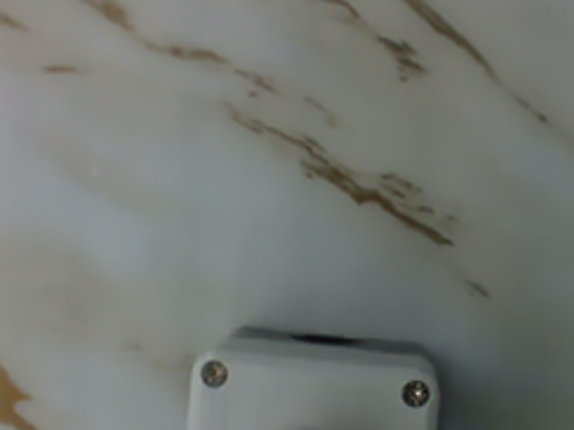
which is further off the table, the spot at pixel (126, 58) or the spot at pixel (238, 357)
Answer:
spot at pixel (238, 357)
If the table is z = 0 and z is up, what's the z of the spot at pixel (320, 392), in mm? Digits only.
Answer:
68
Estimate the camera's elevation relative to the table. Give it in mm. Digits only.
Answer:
356
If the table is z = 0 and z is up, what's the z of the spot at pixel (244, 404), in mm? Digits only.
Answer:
68
